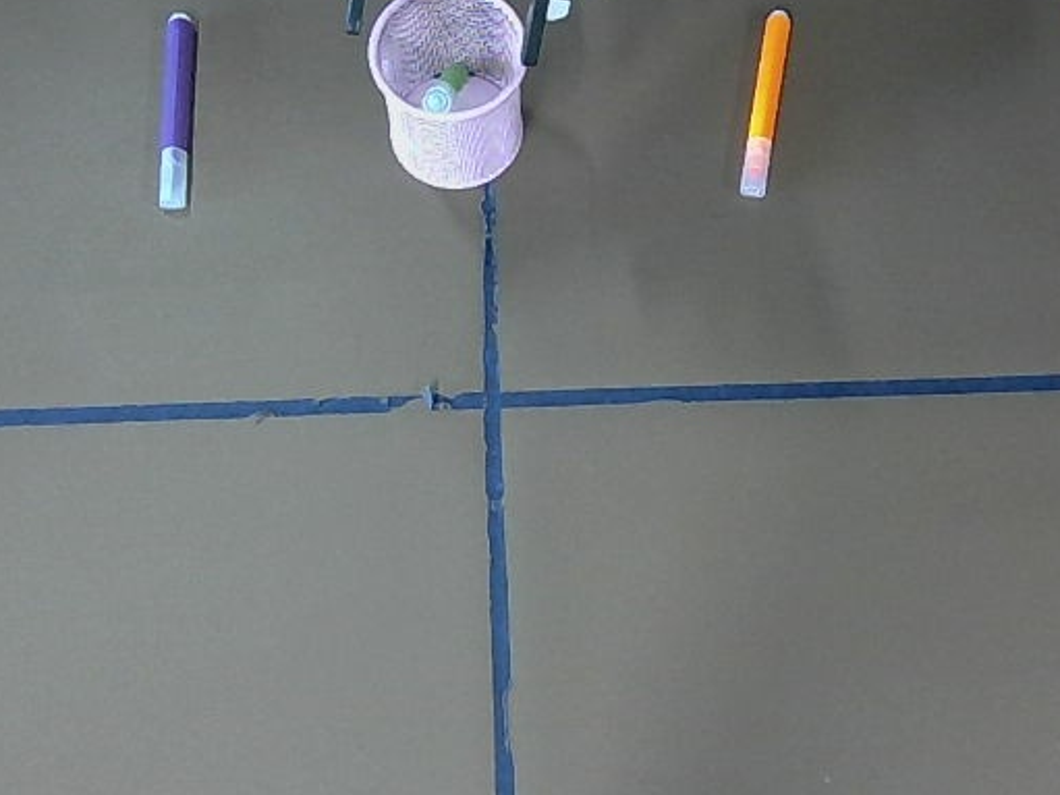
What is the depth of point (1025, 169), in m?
0.914
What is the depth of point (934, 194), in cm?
90.7
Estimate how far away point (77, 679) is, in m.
0.762
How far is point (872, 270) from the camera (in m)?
0.882
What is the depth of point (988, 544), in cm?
81.4
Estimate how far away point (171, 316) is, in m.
0.848
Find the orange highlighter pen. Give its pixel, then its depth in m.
(774, 61), 0.926 m
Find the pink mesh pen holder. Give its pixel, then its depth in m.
(451, 57), 0.906 m
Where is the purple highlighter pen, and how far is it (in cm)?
(179, 84), 90.4 cm
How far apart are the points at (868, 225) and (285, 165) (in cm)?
36.4
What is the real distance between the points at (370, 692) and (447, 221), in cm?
27.9
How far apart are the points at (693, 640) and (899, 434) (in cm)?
17.1
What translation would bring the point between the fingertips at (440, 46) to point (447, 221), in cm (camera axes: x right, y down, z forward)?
-1.1, 9.0, 13.7
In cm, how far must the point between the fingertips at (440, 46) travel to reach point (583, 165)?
17.6
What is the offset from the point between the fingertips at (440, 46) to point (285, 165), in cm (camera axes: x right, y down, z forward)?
-11.2, 5.5, 14.4
